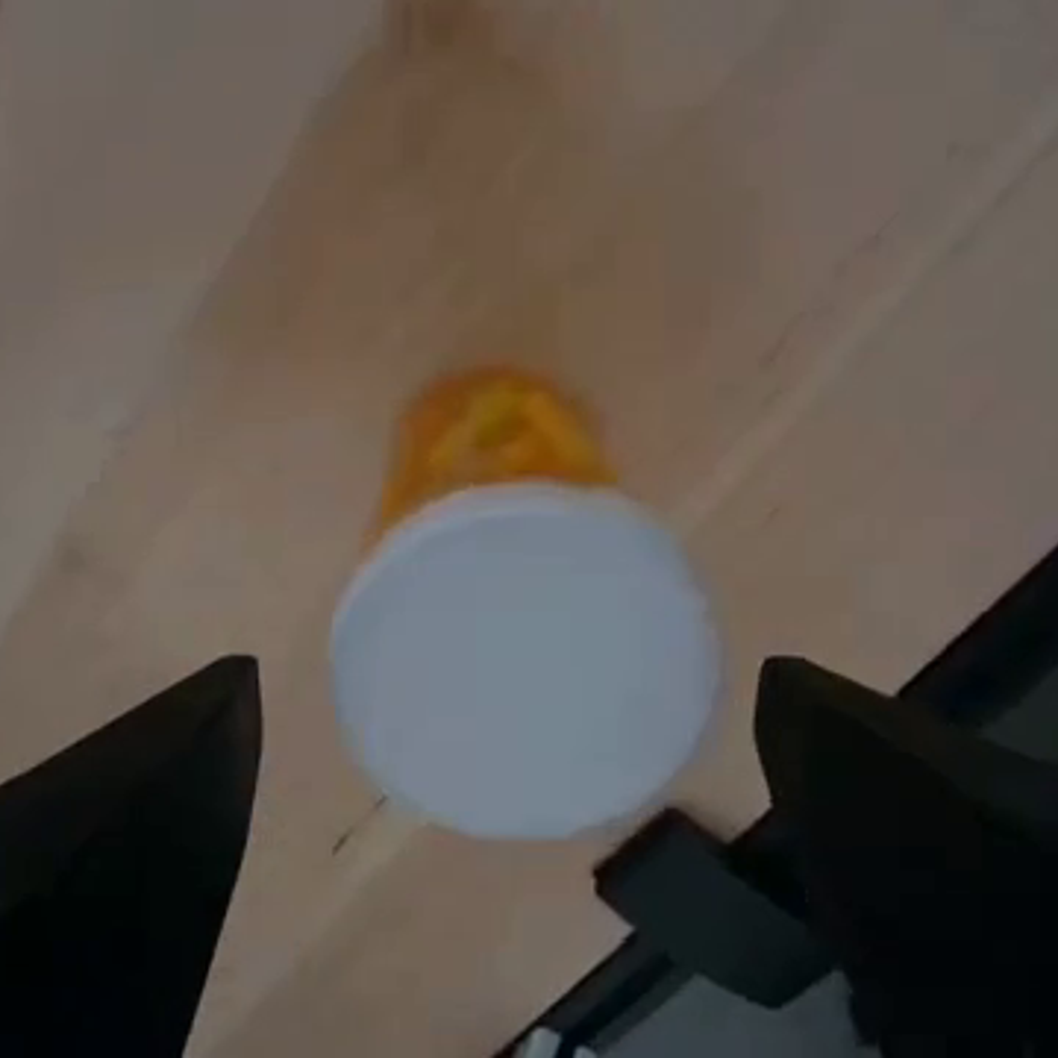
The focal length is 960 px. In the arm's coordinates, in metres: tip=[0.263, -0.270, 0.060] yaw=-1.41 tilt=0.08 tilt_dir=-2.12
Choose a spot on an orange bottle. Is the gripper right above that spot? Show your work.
Orange bottle: at (504, 630)
Spot straight below the gripper: (520, 692)
Gap right in the picture ≈ -0.002 m
Gap up in the picture ≈ 0.007 m
Picture right, in the arm's axes = (cos(yaw), sin(yaw)) = (cos(-1.41), sin(-1.41)) = (0.160, -0.987)
Picture up, in the arm's axes = (-sin(yaw), cos(yaw)) = (0.987, 0.160)
Move = gap right × picture right + gap up × picture up = -0.002 × (0.160, -0.987) + 0.007 × (0.987, 0.160) = (0.007, 0.003) m
Goal = tip + move = (0.263, -0.270) + (0.007, 0.003) = (0.270, -0.267) m
Distance to move = √(0.007² + 0.003²) = 0.008 m
Lined up (within 0.02 m)? 0.008 < 0.02, so yes
